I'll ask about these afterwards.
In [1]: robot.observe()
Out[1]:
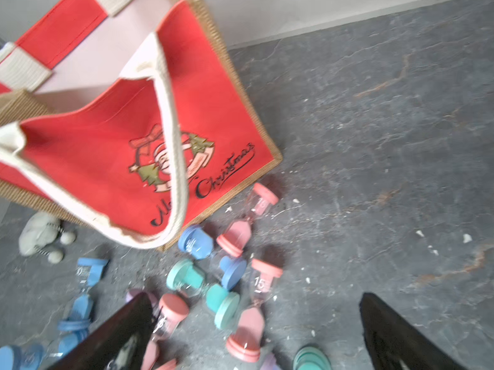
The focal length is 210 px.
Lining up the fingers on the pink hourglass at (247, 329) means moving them two centimetres to the left and nineteen centimetres down.
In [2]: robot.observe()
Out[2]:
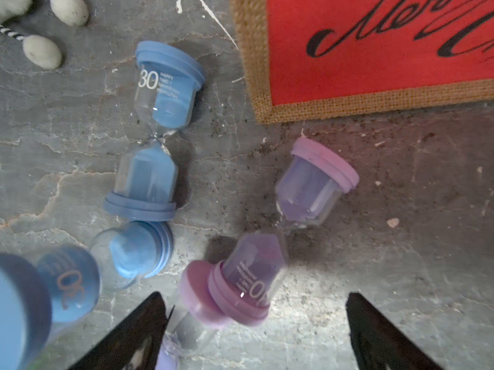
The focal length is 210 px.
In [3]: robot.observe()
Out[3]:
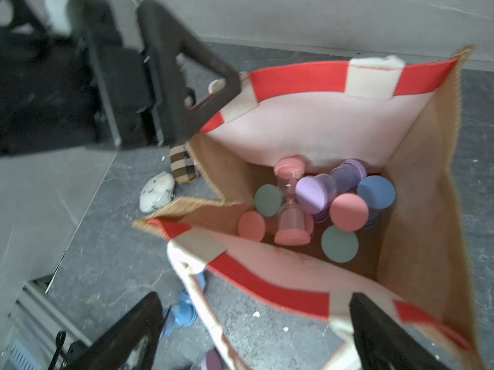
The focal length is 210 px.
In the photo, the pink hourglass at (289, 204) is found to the right of the gripper.
